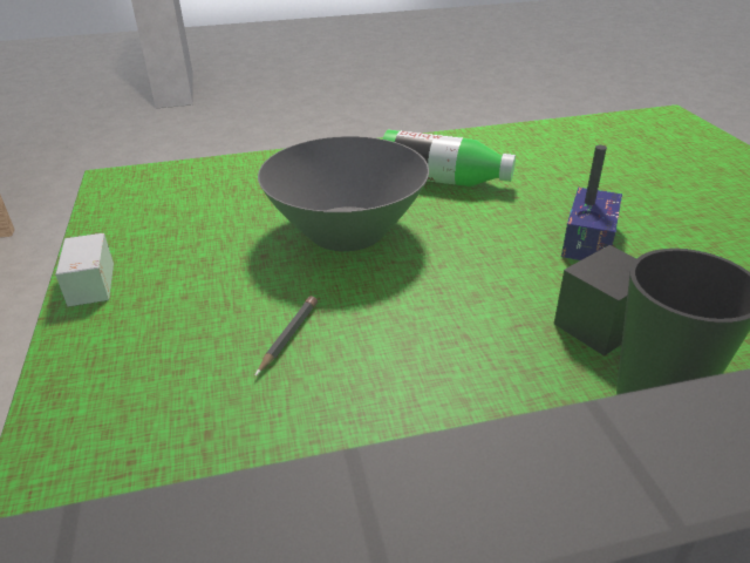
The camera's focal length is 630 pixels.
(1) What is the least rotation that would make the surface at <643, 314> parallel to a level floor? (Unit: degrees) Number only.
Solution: 83
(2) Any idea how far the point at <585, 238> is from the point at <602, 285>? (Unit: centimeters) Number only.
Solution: 12.3
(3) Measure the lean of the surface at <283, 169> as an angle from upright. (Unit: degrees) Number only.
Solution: 29
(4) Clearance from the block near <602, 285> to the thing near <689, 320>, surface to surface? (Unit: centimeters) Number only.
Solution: 1.8
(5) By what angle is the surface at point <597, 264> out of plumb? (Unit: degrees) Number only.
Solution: 90
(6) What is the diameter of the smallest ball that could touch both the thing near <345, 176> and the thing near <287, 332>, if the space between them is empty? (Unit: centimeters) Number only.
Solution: 6.6
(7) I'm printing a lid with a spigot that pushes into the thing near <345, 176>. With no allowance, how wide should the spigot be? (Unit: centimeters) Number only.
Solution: 16.4
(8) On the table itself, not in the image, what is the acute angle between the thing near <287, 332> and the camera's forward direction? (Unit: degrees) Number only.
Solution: 22
